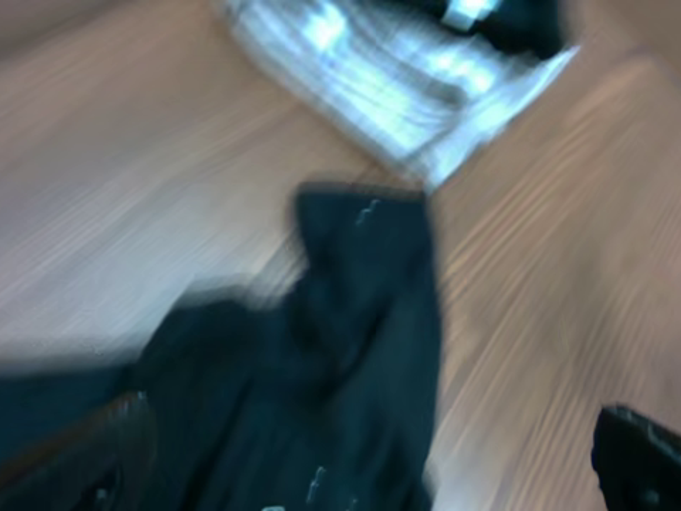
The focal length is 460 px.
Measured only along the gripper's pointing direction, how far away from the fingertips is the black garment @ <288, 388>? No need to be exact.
173 millimetres.
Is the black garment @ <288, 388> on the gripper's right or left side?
Left.
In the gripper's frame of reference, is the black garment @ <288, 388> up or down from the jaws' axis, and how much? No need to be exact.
Down by 148 millimetres.
